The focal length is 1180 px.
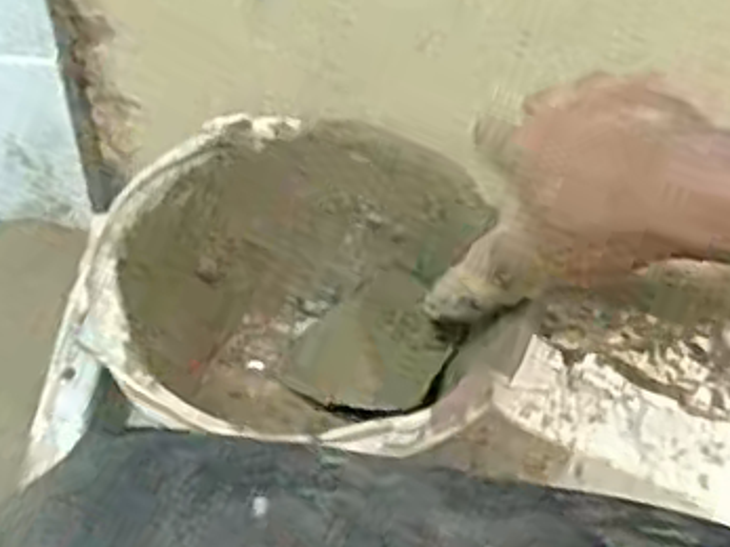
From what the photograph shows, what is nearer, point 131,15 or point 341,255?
point 131,15

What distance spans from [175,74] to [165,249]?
11.4 cm

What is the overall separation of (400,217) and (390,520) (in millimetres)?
489

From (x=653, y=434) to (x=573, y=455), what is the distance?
6.2cm

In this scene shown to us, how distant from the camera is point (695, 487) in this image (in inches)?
32.30

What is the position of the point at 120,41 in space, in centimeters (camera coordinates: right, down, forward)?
(-15.2, -14.5, 73.3)

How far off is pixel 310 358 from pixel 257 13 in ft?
0.819

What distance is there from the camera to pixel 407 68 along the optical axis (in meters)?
0.734

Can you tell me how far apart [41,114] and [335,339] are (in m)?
0.254

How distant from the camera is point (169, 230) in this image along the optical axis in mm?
736

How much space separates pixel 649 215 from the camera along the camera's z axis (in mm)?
500

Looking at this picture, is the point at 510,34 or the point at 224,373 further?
the point at 224,373

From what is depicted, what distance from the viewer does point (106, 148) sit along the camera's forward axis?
804 mm

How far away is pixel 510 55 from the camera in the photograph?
71.6cm

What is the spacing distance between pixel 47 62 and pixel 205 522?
52.4 cm

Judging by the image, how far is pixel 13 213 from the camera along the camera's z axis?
0.845m

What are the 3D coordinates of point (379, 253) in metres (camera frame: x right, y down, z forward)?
(0.010, -0.013, 0.796)

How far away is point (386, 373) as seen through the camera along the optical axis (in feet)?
2.758

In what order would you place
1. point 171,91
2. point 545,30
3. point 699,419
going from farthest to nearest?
point 699,419, point 171,91, point 545,30

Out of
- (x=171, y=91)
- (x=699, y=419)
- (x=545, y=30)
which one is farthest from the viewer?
(x=699, y=419)

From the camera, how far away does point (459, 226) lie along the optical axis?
0.781 meters

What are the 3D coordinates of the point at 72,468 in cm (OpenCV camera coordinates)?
(-7.8, 5.2, 31.3)

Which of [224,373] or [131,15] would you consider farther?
[224,373]
